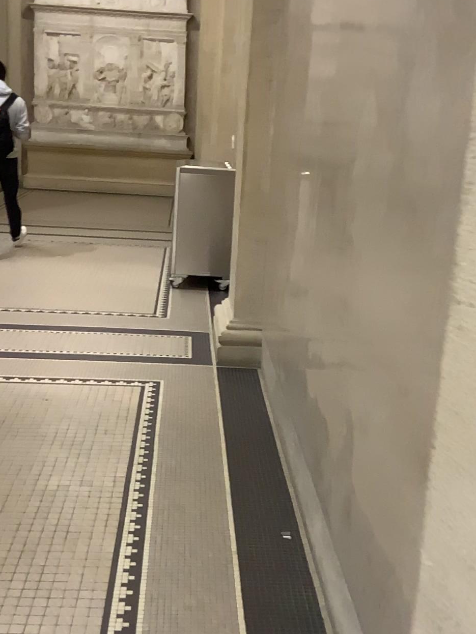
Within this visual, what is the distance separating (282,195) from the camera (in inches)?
164

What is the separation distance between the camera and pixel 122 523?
2955 mm

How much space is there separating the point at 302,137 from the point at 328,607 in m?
1.87

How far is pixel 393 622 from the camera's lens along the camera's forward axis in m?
1.75

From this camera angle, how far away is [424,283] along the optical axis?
1642mm

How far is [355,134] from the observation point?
2.39 meters

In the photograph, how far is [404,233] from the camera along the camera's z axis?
1816 millimetres

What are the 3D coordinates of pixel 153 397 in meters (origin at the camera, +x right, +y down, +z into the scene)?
(-0.44, 0.41, 4.21)

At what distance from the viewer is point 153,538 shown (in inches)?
113

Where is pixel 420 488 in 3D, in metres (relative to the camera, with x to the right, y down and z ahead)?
(0.36, 0.34, 1.63)

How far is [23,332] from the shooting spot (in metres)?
4.77

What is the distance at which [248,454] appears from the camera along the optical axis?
3.63 m

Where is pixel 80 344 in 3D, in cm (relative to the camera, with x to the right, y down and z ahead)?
(-92, 16, 474)

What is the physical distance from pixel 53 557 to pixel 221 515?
66cm
